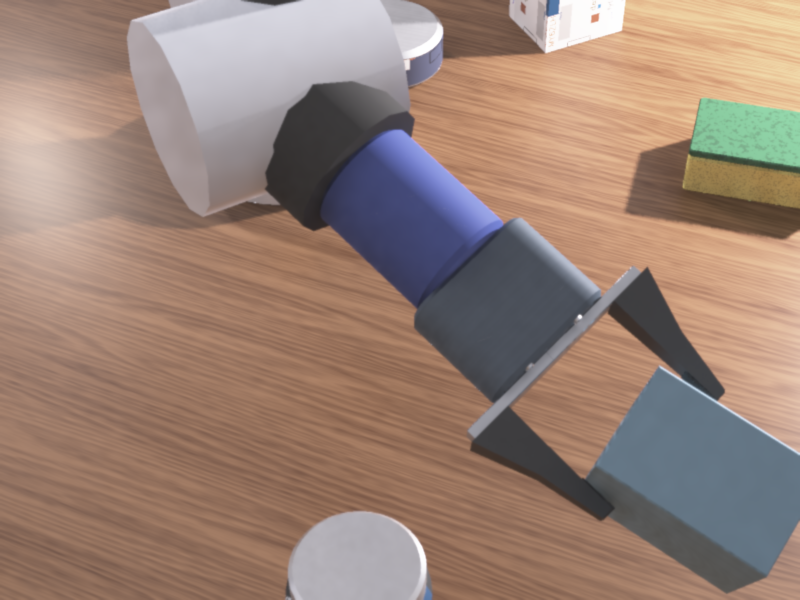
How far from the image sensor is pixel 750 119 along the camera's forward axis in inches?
36.77

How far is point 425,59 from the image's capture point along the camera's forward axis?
1018 millimetres

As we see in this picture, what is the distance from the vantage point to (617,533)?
728 millimetres

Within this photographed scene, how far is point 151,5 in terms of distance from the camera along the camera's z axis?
1.125 metres

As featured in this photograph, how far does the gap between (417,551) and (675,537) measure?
0.127 metres

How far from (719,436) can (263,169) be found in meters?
0.258

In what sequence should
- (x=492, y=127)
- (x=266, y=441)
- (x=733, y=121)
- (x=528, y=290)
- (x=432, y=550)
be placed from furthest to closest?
(x=492, y=127)
(x=733, y=121)
(x=266, y=441)
(x=432, y=550)
(x=528, y=290)

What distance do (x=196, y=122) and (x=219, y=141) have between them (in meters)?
0.015

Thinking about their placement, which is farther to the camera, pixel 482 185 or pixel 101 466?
pixel 482 185

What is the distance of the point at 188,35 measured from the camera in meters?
0.630

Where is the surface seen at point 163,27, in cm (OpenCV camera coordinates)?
(-11.6, -13.4, 63.6)

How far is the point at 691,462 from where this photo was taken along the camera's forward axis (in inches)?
22.97

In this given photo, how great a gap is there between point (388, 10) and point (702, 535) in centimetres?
60.1

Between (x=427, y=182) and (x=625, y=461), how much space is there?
167 mm

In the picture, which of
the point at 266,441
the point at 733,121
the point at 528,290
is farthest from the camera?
the point at 733,121

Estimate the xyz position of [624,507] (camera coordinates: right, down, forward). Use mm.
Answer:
(107, 99, 617)

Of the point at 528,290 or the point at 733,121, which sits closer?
the point at 528,290

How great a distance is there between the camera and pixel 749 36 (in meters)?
1.075

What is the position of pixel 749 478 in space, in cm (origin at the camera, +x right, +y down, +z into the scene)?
(15.7, 8.0, 58.1)

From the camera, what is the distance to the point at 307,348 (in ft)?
2.735

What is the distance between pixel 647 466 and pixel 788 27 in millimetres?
622

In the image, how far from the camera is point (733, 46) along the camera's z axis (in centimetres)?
106.5

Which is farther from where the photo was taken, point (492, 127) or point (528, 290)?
point (492, 127)
